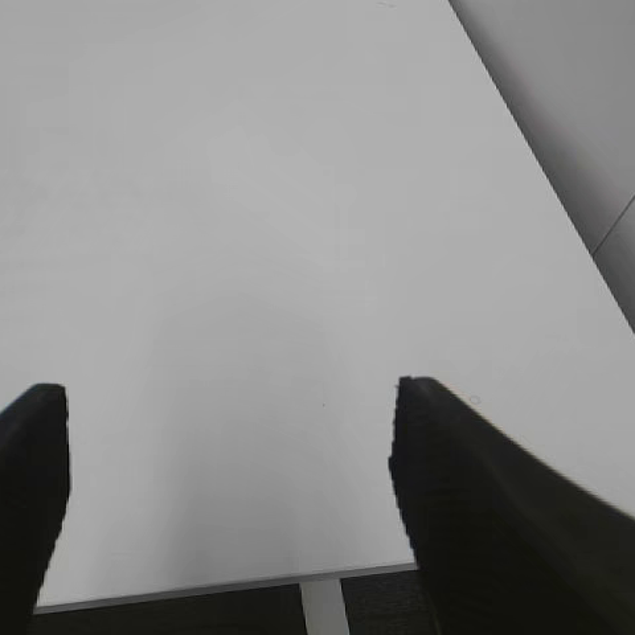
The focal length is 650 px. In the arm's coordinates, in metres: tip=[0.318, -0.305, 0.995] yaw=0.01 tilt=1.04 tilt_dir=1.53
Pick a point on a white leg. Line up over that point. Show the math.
White leg: pixel (320, 609)
Where the gripper would land: (190, 625)
Offset right in the picture ≈ 0.065 m
Offset up in the picture ≈ 0.009 m
Picture right, in the arm's axes = (cos(yaw), sin(yaw)) = (cos(0.01), sin(0.01)) = (1.000, 0.010)
Picture up, in the arm's axes = (-sin(yaw), cos(yaw)) = (-0.010, 1.000)
Move = offset right · picture right + offset up · picture up = 0.065 · (1.000, 0.010) + 0.009 · (-0.010, 1.000) = (0.065, 0.010) m
Target = tip + move = (0.318, -0.305) + (0.065, 0.010) = (0.383, -0.295) m
Length of the move = √(0.065² + 0.010²) = 0.066 m
Lined up before the move (within 0.02 m)? 0.066 ≥ 0.02, so no
